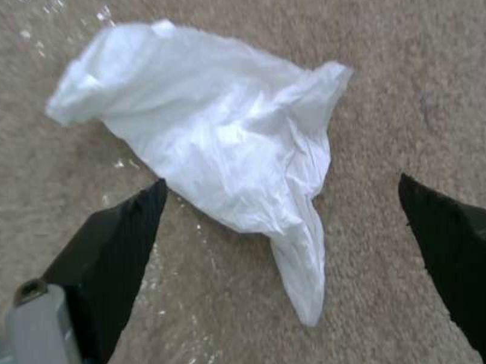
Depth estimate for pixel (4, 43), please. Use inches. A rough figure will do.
5 inches

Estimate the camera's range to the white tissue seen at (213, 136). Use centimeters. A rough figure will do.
13 centimeters

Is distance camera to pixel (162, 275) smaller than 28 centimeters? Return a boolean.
true

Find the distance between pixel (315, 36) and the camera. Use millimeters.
155 millimeters

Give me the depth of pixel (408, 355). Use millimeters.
149 millimeters

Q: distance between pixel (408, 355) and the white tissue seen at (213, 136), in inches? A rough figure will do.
5 inches

